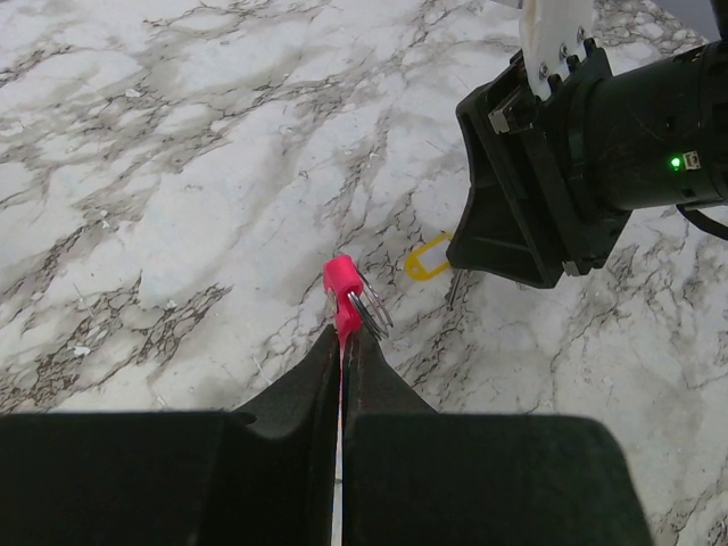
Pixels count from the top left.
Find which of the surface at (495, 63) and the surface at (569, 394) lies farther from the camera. The surface at (495, 63) is farther.
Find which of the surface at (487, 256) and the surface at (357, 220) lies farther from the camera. The surface at (357, 220) is farther.
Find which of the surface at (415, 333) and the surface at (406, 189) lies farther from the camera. The surface at (406, 189) is farther.
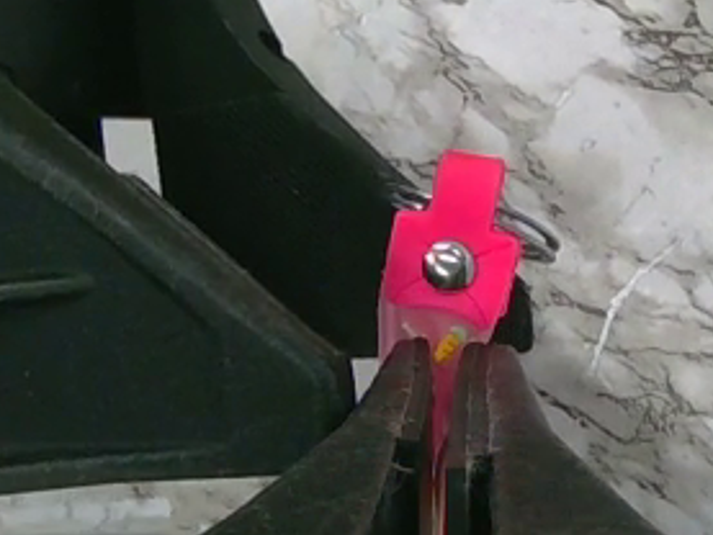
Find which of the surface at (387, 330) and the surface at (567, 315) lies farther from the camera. The surface at (567, 315) is farther.
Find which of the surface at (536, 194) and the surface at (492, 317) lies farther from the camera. The surface at (536, 194) is farther.
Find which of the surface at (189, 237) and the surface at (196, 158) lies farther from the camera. The surface at (196, 158) is farther.
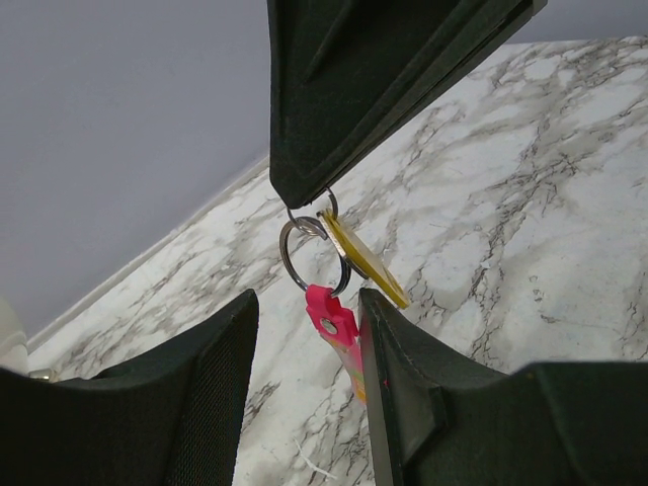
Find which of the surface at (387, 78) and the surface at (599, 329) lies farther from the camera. The surface at (599, 329) is farther.
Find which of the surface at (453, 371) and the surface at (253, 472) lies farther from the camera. The surface at (253, 472) is farther.
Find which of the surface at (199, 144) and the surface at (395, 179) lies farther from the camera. The surface at (199, 144) is farther.
